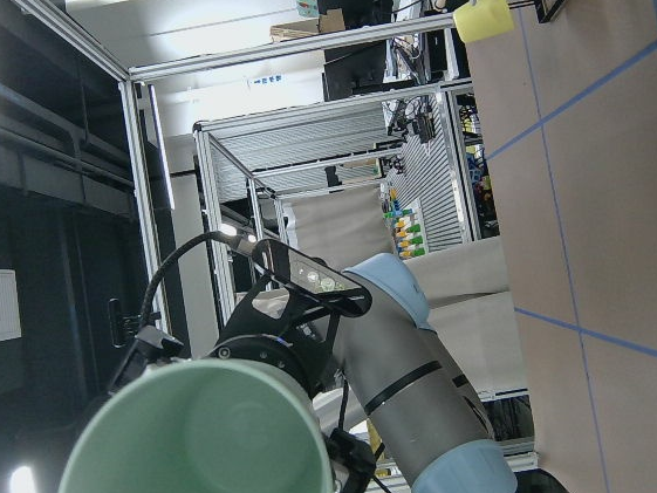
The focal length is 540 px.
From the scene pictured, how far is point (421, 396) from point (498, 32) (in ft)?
2.251

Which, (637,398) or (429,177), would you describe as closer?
(637,398)

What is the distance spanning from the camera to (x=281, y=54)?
4.815 feet

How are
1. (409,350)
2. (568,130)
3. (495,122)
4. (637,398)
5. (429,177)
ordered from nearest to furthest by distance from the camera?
(409,350) < (637,398) < (568,130) < (495,122) < (429,177)

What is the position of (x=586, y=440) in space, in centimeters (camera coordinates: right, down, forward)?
(52.0, 39.3, 110.0)

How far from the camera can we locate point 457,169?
6.997 feet

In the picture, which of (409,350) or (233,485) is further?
(409,350)

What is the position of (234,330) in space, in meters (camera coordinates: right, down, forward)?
(-0.067, 0.060, 0.389)

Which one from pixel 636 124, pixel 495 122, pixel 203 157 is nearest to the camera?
pixel 636 124

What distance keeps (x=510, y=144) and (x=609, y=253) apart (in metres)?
0.445

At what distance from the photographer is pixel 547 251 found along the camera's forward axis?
1123 mm

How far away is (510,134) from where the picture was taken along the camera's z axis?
4.013 feet

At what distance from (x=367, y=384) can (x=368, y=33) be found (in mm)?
1223

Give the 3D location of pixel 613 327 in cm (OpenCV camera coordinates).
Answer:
(47.0, 13.3, 89.6)

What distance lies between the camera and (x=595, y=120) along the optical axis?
0.827 metres

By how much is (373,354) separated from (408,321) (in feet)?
0.144

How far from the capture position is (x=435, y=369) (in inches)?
16.92

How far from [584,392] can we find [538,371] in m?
0.266

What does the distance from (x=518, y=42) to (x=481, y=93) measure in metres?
0.301

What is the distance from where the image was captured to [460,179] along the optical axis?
2135mm

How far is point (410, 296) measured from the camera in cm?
46.9

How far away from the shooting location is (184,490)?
0.899ft

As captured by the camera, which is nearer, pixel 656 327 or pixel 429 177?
pixel 656 327
